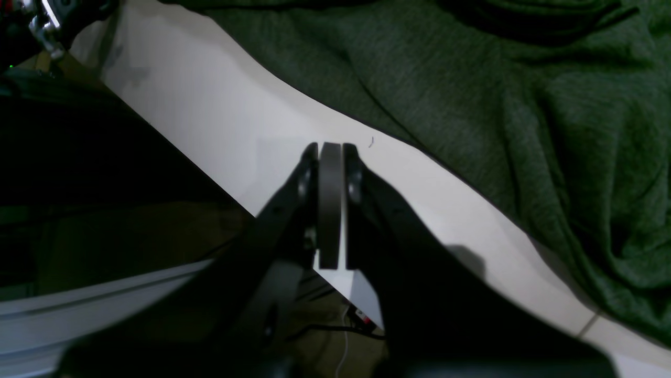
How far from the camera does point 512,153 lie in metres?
0.149

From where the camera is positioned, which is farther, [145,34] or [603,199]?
[145,34]

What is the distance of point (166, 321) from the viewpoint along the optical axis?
4.8 centimetres

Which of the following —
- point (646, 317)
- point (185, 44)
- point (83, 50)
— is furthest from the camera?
point (83, 50)

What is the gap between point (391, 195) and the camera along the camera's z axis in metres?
0.086

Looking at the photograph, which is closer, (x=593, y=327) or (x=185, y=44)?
(x=593, y=327)

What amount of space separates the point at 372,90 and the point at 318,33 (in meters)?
0.065

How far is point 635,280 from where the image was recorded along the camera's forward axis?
0.123 m

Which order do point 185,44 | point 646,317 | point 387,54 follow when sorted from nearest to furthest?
point 646,317
point 387,54
point 185,44

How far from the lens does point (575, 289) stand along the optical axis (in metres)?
0.140

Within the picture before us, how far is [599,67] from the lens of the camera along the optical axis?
13.4 centimetres

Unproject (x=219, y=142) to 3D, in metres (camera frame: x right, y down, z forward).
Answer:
(-0.106, -0.043, 0.262)

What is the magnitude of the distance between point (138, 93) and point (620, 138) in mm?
423

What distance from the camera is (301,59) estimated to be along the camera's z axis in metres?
0.214

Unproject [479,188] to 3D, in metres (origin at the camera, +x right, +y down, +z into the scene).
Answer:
(0.080, -0.001, 0.159)

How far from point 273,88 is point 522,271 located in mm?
210

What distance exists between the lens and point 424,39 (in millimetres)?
171

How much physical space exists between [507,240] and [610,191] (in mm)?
49

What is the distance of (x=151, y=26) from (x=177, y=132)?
13.5 centimetres

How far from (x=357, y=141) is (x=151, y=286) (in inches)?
6.79

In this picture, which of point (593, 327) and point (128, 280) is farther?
point (128, 280)

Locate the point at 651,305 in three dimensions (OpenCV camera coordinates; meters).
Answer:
(0.138, 0.050, 0.122)

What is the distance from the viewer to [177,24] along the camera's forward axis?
0.296 metres
